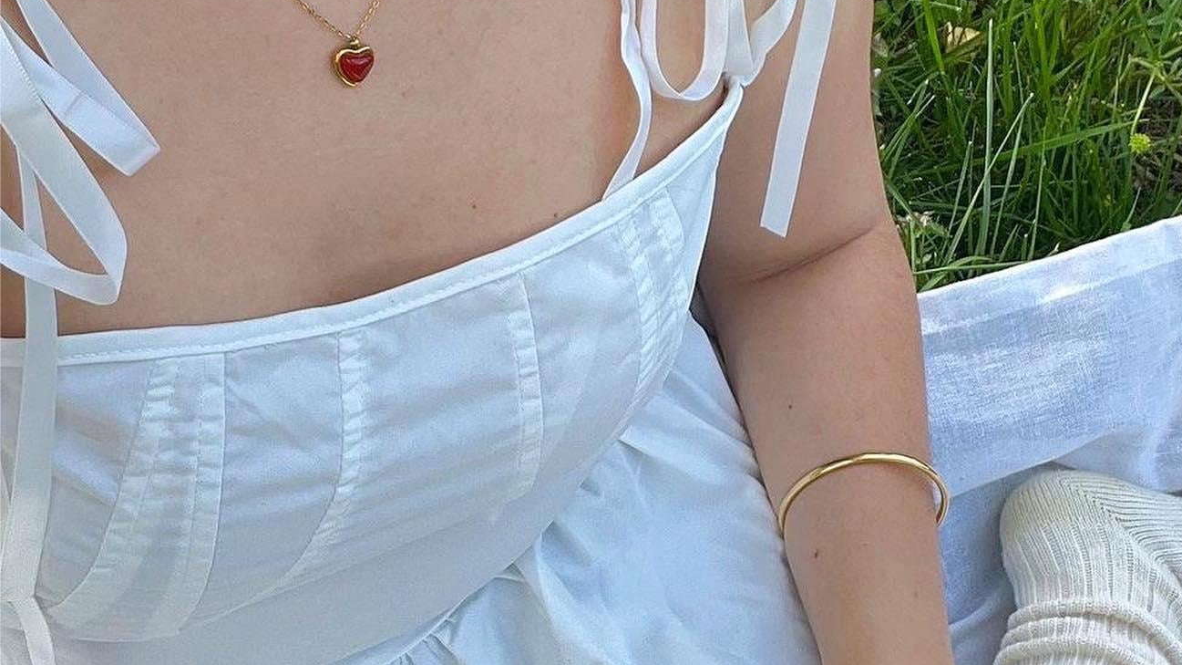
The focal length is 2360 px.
**Question:** Please, the length of the gold bangle bracelet? Use m. Format: JSON
**Answer:** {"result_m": 0.062}

